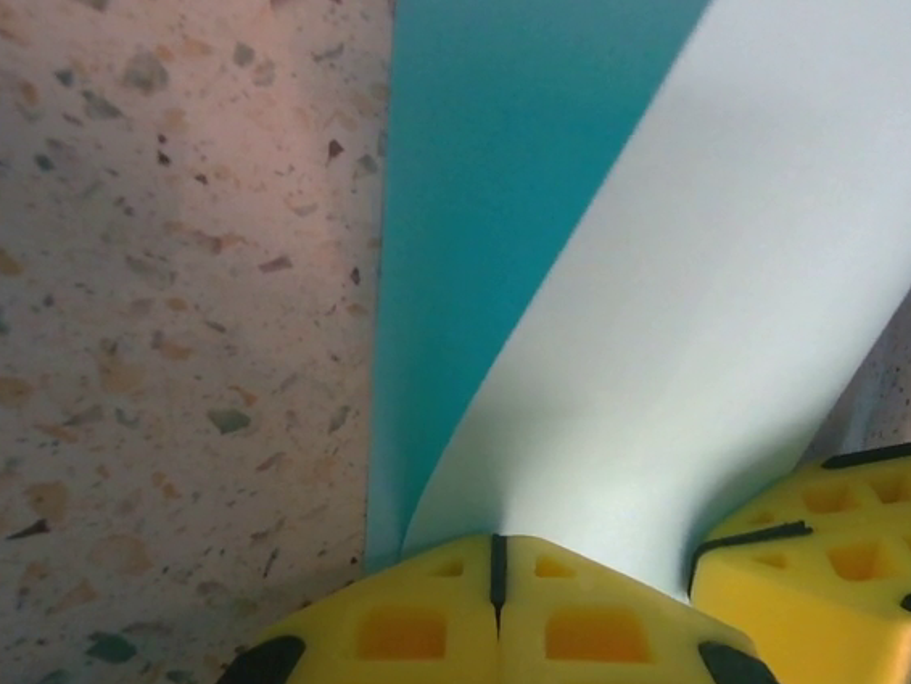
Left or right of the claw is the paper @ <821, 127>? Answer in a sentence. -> The answer is right.
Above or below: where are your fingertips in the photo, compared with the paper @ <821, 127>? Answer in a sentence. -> In the photo, the fingertips are below the paper @ <821, 127>.
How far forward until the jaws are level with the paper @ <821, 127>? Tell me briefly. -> 62 mm or so.
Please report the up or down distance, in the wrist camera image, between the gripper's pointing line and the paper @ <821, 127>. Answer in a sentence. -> Moving 54 mm up aligns it.
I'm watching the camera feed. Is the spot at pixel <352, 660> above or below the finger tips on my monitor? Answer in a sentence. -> In the camera image, the spot at pixel <352, 660> is below the finger tips.
